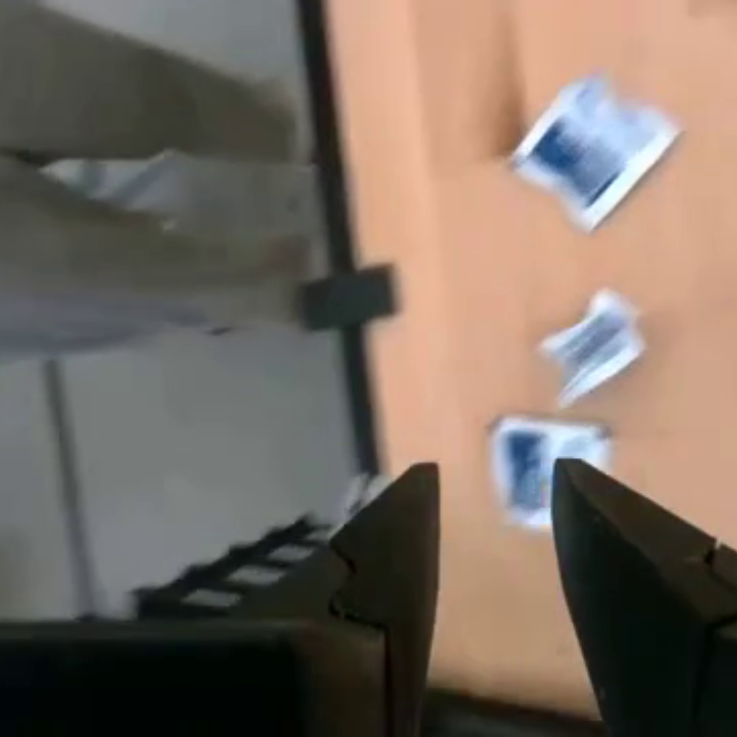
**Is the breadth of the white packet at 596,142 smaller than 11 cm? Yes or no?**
Yes

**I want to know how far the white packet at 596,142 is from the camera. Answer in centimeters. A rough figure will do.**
It's 25 cm away.

